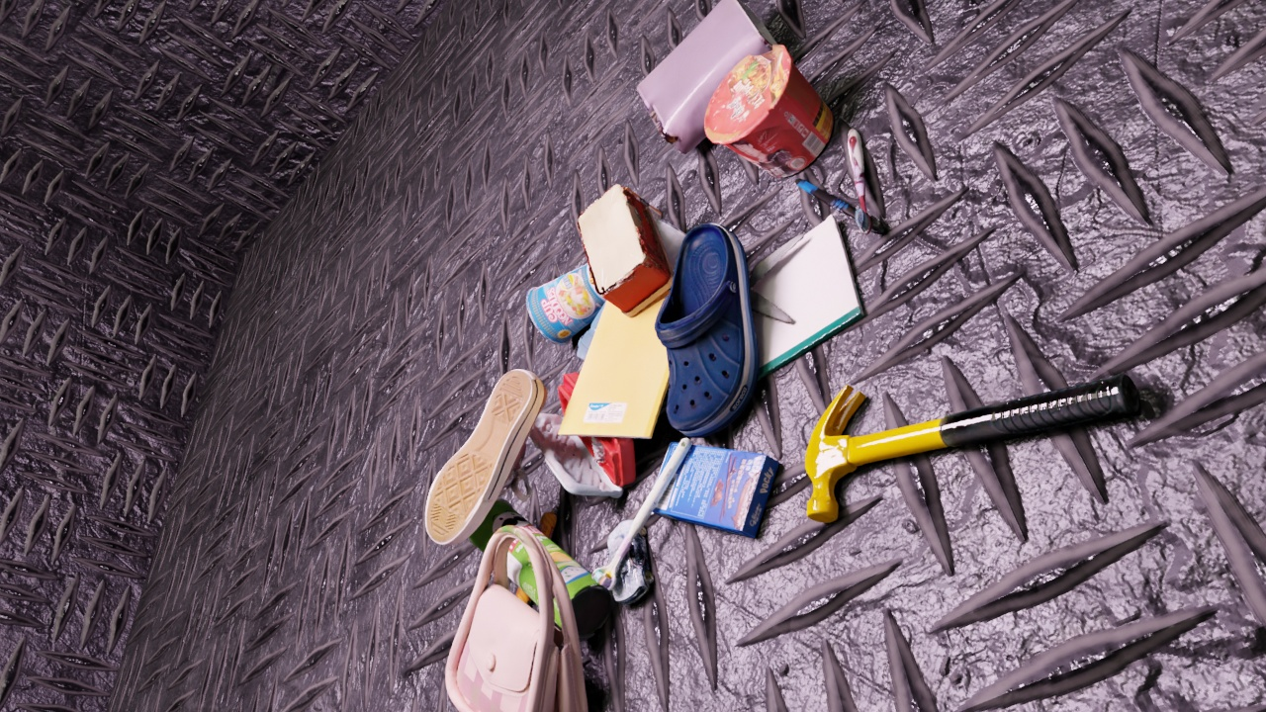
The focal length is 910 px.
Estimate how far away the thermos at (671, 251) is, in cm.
123.0
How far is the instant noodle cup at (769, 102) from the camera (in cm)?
112.8
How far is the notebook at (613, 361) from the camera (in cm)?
112.0
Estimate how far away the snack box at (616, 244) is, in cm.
129.2
